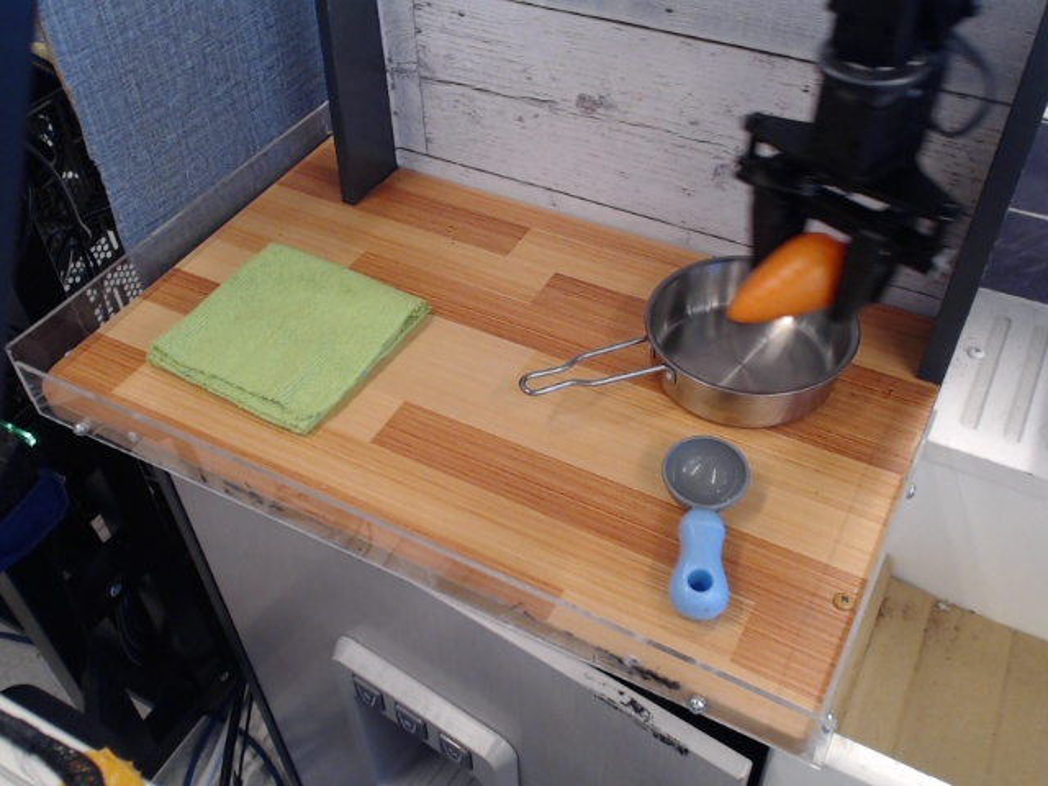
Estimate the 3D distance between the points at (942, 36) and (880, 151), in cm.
4.8
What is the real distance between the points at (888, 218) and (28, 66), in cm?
34.1
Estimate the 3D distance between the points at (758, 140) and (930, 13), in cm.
9.5
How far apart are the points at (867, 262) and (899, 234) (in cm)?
1.6
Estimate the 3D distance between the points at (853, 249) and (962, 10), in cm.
9.5
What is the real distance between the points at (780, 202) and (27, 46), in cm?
35.0
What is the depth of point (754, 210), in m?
0.440
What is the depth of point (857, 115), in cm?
37.9
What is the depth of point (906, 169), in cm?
40.1
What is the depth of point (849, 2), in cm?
35.7
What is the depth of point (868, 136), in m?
0.380
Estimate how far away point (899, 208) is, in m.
0.401
